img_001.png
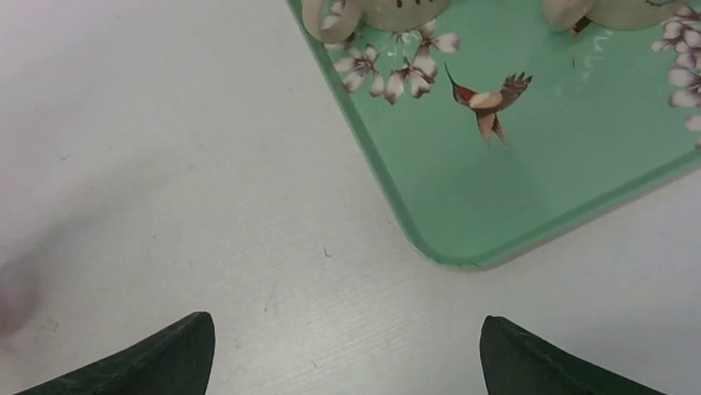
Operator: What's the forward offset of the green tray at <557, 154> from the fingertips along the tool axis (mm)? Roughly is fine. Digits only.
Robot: 212
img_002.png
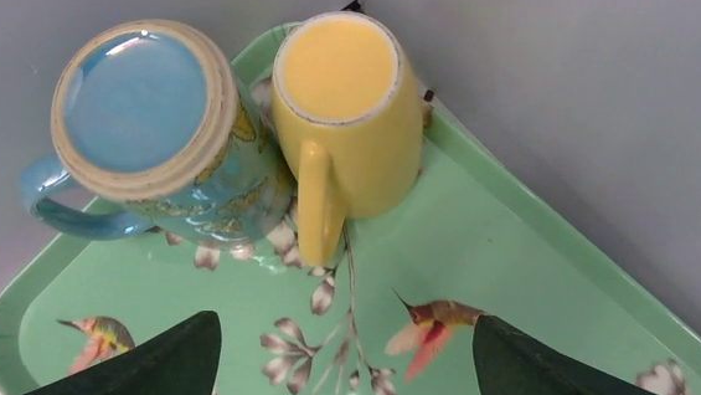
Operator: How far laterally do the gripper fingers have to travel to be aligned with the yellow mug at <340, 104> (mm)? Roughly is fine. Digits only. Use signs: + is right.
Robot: -4
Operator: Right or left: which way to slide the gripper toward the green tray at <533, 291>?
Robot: right
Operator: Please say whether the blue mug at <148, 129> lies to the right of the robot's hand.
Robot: no
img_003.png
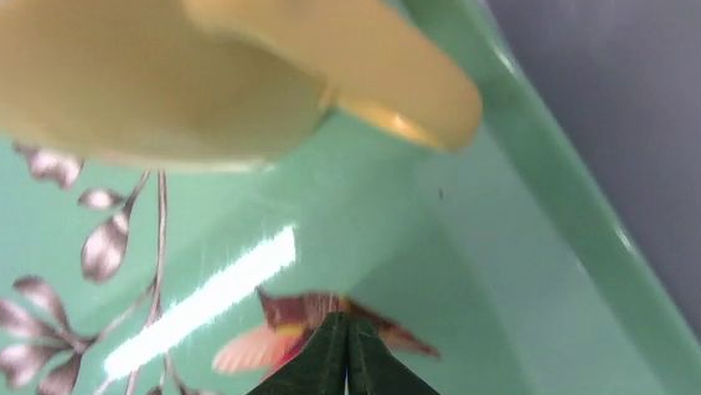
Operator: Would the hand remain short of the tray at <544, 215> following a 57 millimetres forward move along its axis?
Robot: no
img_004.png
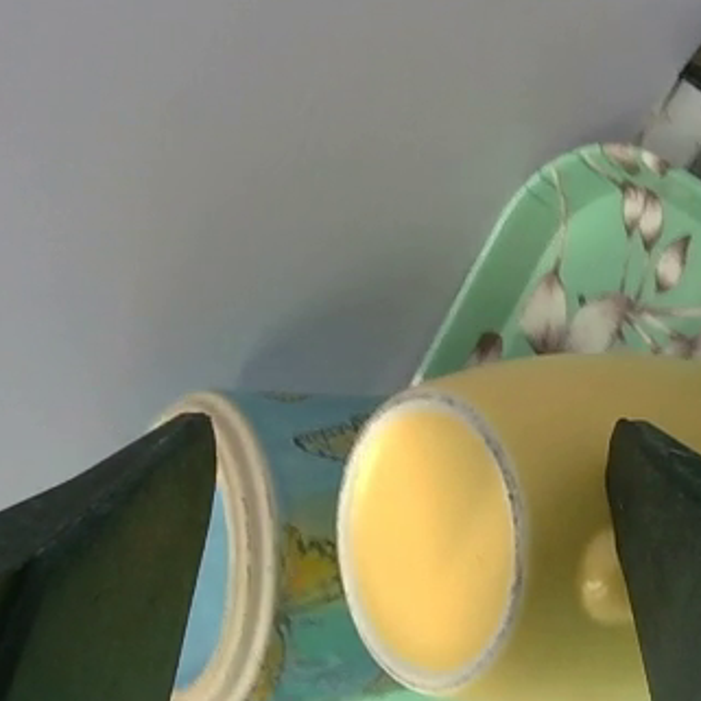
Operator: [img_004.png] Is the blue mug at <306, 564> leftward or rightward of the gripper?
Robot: left
